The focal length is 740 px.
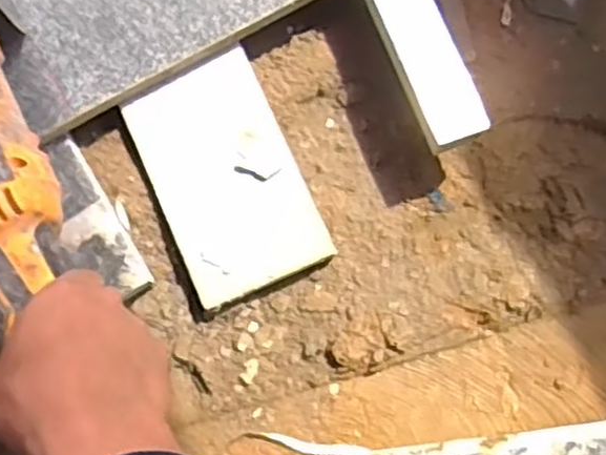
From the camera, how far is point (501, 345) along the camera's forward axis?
21.31 inches

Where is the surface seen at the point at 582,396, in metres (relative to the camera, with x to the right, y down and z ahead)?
(0.201, 0.122, 0.532)

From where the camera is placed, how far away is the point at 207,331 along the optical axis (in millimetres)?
541

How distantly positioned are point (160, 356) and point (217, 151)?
0.668 ft

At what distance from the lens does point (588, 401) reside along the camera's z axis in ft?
1.741

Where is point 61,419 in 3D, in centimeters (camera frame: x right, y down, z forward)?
(-10.2, 8.1, 31.5)

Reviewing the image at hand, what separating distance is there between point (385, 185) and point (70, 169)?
0.233 m

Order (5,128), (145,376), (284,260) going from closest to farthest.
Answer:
1. (145,376)
2. (5,128)
3. (284,260)

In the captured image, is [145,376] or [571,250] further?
[571,250]

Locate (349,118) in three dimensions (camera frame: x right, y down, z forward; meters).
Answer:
(0.035, -0.084, 0.565)

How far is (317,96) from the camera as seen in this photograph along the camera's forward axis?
1.865 ft

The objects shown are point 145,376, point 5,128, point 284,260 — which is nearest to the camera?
point 145,376

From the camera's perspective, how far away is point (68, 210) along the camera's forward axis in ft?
1.766

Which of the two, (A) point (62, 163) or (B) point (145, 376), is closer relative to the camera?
(B) point (145, 376)

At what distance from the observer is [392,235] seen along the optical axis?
55.1 cm

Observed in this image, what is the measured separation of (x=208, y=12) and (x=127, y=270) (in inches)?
7.80

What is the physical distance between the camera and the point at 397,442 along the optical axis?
531 millimetres

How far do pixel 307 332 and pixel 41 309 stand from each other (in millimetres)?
219

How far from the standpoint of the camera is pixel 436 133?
0.501 metres

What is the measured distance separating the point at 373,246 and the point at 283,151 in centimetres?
9.7

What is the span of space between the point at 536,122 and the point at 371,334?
21.3 cm

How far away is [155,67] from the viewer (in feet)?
1.763

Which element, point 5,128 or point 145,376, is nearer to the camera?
point 145,376
